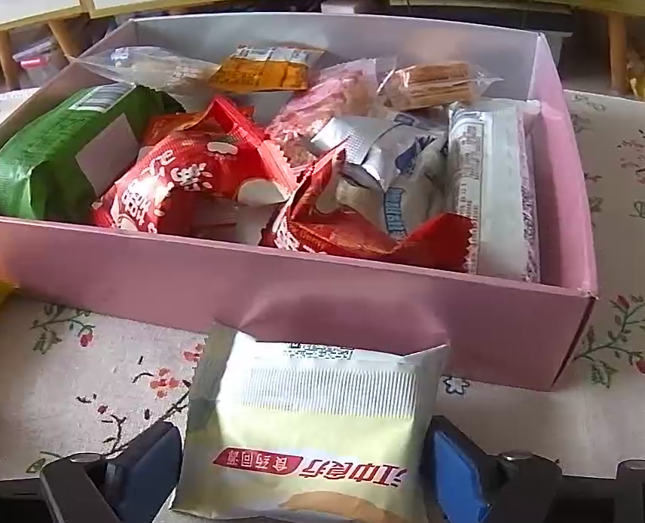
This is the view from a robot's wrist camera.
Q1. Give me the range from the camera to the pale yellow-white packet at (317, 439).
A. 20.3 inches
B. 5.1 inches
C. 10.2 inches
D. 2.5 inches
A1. B

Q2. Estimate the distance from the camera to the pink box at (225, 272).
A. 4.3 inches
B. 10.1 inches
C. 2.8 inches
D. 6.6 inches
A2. D

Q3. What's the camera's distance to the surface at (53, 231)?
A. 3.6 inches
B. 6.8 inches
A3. B

